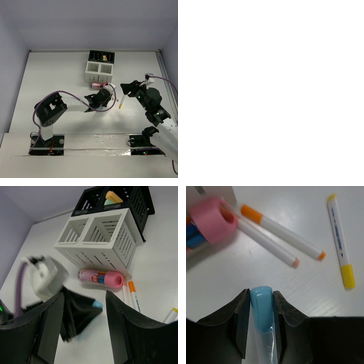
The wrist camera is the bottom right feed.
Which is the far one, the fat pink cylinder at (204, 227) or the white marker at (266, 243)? the white marker
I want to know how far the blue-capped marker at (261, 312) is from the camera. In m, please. 0.141 m
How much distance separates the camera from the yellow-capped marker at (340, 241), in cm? 18.7 cm
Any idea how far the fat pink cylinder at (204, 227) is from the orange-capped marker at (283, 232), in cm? 9.3 cm
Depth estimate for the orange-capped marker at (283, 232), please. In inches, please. 7.3 in
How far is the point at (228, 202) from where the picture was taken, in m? 0.179 m
